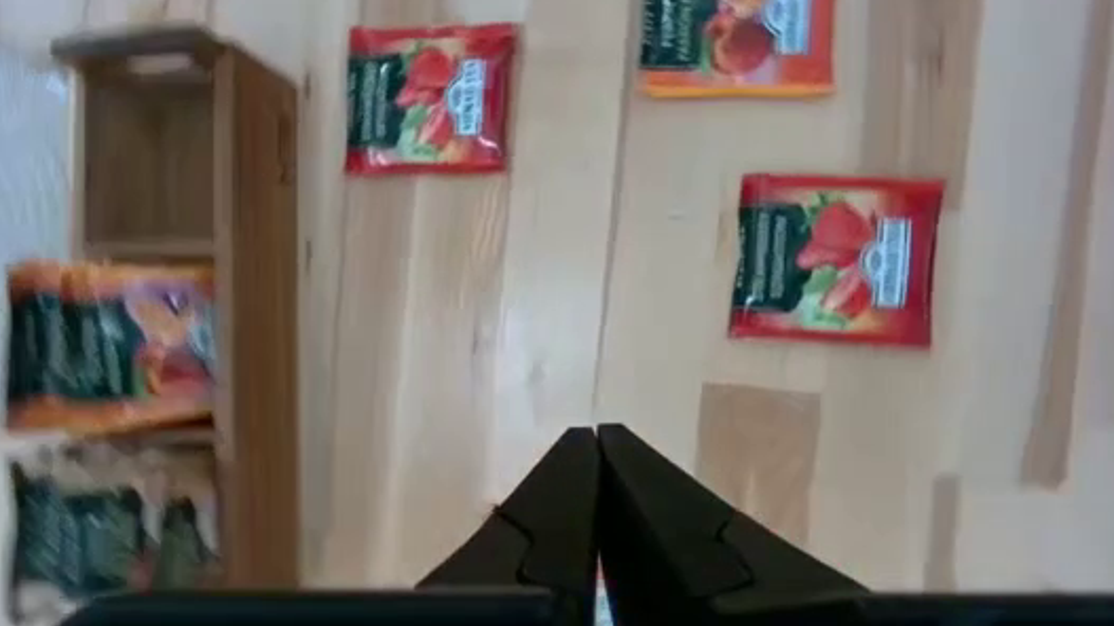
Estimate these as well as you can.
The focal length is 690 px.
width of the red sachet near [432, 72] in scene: 0.074 m
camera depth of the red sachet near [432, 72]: 0.296 m
